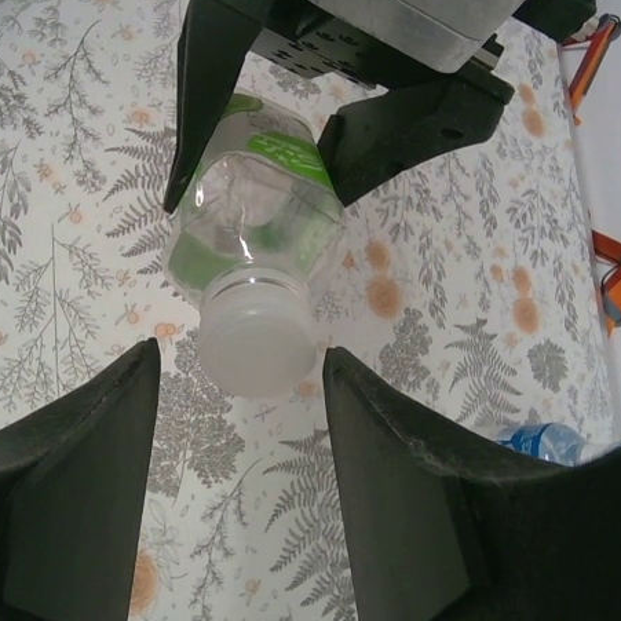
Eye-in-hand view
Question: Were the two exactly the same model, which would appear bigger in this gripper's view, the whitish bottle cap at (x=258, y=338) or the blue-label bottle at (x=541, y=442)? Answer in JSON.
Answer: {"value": "the whitish bottle cap"}

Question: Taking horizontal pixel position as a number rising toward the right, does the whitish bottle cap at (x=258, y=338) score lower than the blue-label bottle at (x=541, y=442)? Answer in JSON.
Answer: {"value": "yes"}

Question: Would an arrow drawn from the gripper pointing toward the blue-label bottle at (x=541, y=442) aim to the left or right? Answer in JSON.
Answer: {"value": "right"}

